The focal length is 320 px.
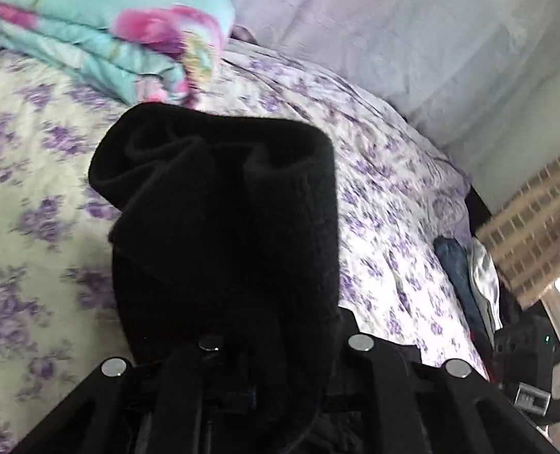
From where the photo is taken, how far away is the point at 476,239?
0.826 m

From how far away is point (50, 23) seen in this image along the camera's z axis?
255 millimetres

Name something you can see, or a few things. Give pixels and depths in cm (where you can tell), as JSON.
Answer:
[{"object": "folded flowery blanket", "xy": [104, 22], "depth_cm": 28.1}, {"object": "black pants", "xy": [228, 227]}]

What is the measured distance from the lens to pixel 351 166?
29.21 inches

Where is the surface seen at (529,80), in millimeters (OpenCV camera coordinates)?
(953, -539, 821)

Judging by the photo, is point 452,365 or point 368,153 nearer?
point 452,365

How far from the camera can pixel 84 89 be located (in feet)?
0.991

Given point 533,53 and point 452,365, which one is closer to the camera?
point 452,365

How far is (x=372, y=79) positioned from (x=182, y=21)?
23.30 inches

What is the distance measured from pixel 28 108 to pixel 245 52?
1.756ft

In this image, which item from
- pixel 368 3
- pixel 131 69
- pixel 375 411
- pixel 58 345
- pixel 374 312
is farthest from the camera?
pixel 368 3

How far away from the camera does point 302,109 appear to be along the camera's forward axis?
0.694 metres

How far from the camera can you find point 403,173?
84.6 centimetres

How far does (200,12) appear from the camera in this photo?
1.332 feet

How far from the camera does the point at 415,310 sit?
52.0 centimetres

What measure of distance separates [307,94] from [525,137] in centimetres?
92.2

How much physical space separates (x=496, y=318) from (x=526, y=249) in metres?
0.372

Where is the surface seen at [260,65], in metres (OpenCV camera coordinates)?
(-0.046, -0.366, 0.652)
